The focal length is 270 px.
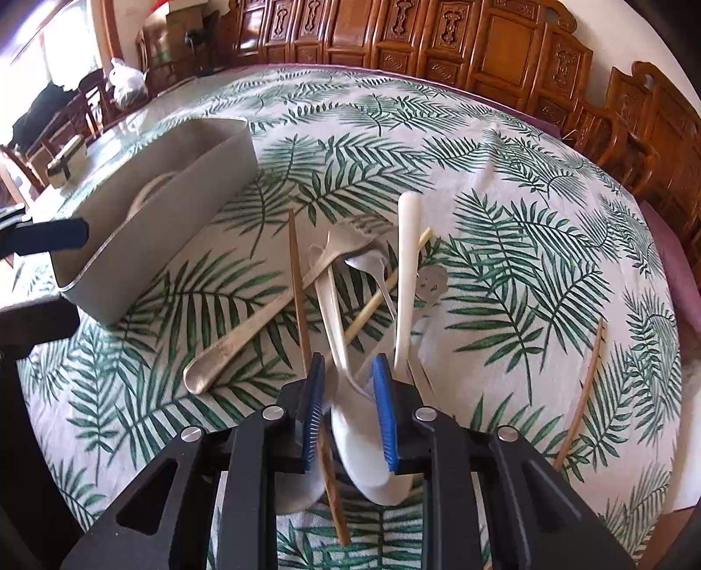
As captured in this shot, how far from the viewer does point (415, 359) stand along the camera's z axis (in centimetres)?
14.0

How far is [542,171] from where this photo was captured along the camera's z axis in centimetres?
26.0

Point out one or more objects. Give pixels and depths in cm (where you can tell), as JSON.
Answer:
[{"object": "lone brown chopstick", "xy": [586, 390]}, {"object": "grey tray", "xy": [144, 228], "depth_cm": 14.0}, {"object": "small box", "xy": [65, 158]}, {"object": "dark chopstick", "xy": [298, 285], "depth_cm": 16.2}, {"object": "metal fork", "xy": [245, 329], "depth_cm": 14.8}, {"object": "white spoon", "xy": [337, 324], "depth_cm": 13.9}]

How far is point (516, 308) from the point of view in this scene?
0.515ft

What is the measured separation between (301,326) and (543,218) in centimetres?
24.5

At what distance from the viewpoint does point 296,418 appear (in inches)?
3.02

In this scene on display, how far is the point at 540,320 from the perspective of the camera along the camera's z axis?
0.500ft

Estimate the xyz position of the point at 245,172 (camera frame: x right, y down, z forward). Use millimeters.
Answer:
(-92, -109, 208)

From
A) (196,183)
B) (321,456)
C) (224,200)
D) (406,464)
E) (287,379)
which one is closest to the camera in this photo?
(406,464)

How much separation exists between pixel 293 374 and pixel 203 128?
26.9 cm

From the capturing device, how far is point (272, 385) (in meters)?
0.133

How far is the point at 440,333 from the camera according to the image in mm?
149

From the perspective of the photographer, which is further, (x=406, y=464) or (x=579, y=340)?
(x=579, y=340)

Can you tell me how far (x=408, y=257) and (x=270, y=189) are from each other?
14.5cm

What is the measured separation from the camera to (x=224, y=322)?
0.151 m

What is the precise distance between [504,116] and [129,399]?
0.638m

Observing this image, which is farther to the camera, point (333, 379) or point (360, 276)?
point (360, 276)

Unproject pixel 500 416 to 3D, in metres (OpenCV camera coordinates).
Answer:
(0.085, 0.067, 0.122)
